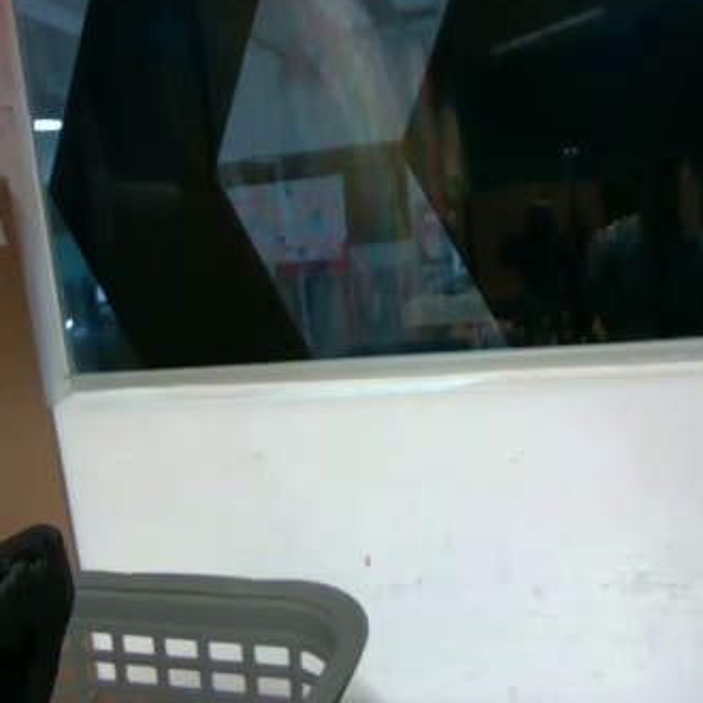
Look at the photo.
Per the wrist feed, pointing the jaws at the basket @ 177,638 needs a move down.
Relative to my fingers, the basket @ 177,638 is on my left.
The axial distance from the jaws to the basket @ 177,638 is 256 mm.
